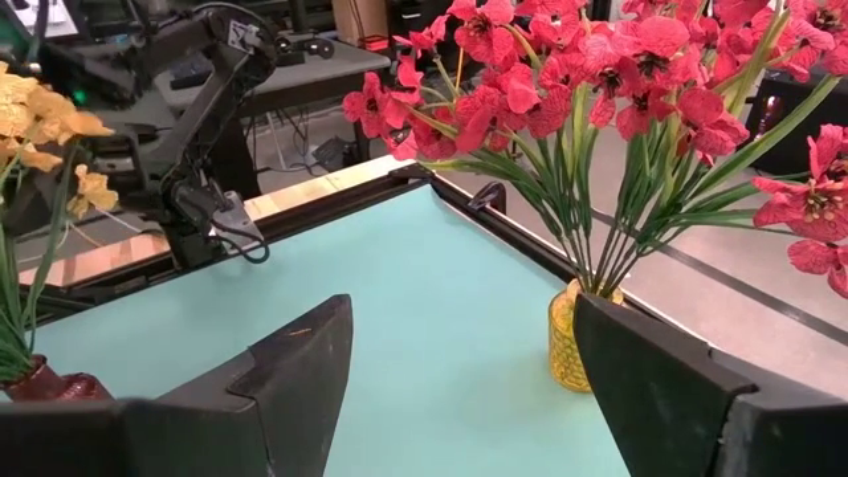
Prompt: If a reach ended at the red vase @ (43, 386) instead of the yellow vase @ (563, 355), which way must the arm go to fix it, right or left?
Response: right

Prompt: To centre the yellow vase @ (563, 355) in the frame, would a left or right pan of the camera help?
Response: right

